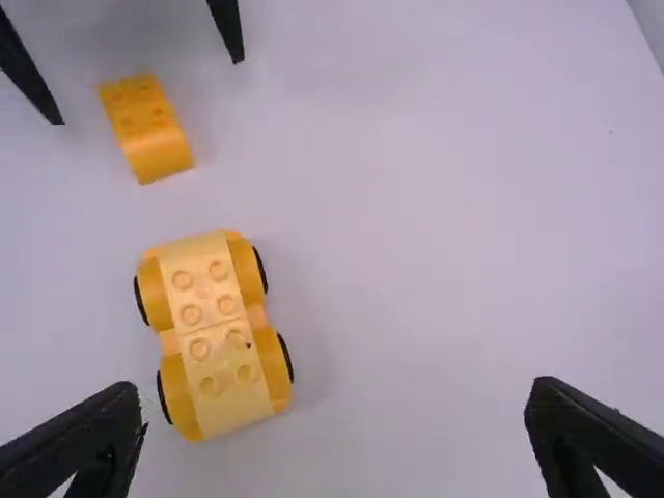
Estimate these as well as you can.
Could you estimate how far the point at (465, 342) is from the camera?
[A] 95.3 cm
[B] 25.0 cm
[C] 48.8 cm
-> [B] 25.0 cm
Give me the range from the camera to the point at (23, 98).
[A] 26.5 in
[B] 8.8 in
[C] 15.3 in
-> [B] 8.8 in
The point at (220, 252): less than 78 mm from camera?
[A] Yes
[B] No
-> [B] No
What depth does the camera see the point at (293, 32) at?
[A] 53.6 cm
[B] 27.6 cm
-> [B] 27.6 cm
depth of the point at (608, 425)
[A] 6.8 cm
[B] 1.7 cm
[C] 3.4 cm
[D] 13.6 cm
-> [A] 6.8 cm
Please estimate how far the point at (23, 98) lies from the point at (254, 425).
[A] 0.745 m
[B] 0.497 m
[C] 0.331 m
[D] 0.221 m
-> [D] 0.221 m
